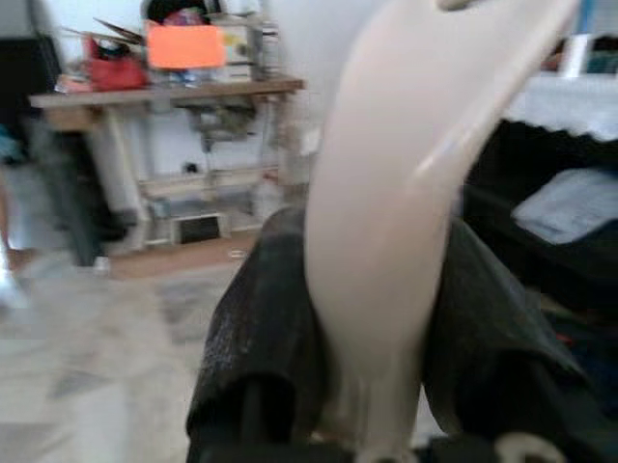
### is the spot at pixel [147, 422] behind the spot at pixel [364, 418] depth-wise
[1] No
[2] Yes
[2] Yes

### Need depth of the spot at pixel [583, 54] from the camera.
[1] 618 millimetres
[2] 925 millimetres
[2] 925 millimetres

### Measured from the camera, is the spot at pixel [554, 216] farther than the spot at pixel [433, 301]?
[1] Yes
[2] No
[1] Yes

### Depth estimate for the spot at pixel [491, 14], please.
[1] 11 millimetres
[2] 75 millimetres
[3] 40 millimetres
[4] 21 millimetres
[2] 75 millimetres

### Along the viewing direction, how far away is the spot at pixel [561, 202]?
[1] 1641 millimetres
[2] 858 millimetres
[2] 858 millimetres

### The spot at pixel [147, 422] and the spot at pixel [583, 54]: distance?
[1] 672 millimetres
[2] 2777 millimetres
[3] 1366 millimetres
[3] 1366 millimetres

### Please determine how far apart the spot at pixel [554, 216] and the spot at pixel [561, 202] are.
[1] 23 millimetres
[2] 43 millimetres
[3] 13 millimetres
[2] 43 millimetres

